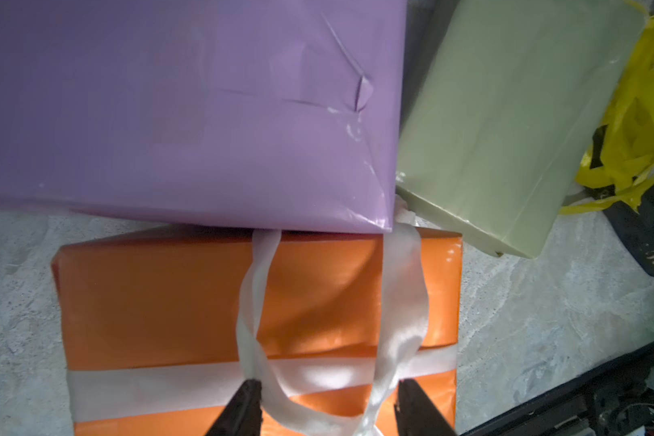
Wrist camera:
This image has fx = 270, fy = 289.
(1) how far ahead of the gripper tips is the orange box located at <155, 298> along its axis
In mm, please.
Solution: 32mm
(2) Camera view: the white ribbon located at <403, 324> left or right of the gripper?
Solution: Right
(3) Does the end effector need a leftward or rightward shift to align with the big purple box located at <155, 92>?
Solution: Left
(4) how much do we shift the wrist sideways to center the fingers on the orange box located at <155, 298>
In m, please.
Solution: Left by 0.075m
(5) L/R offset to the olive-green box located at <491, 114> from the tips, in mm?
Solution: Right by 113mm
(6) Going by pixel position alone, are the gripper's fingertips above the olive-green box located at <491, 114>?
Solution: No
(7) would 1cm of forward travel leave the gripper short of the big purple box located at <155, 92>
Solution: Yes
